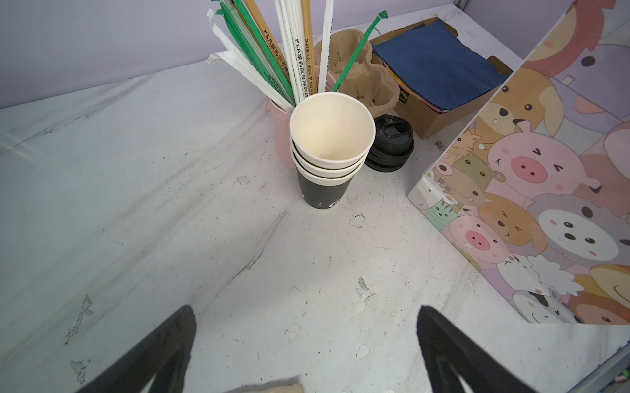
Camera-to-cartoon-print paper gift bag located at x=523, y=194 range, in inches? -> 8.1 inches
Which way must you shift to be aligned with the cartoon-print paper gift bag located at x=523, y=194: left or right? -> Right
